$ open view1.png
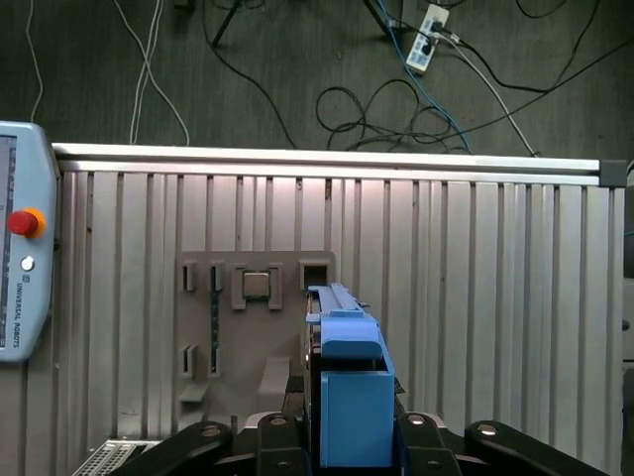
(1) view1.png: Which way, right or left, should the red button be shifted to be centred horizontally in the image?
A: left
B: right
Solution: B
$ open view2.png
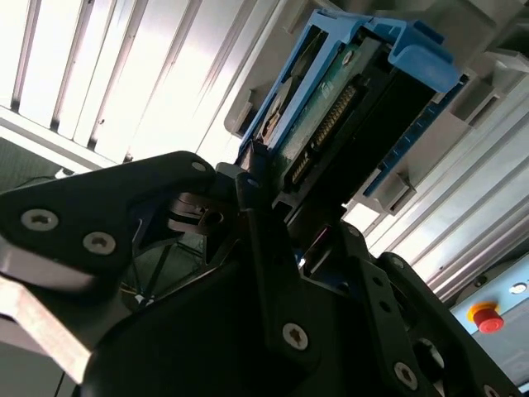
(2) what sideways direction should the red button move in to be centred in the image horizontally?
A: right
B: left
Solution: B
